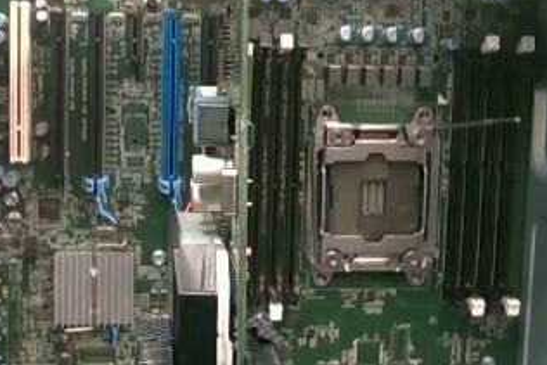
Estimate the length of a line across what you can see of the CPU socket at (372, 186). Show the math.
Physical span ≈ 8.3 cm
Edges: (370, 270), (375, 125)
Span in pixels = √((375 - 370)² + (270 - 125)²) = 145 px
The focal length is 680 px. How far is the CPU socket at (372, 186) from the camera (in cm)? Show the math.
Depth = focal length × physical span / span in pixels = 680 × 8.3 / 145 = 38.9 cm
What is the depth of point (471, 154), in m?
0.387
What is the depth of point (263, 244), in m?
0.382
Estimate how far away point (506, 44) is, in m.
0.378
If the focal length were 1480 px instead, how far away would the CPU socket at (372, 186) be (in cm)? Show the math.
Depth = focal length × physical span / span in pixels = 1480 × 8.3 / 145 = 84.7 cm
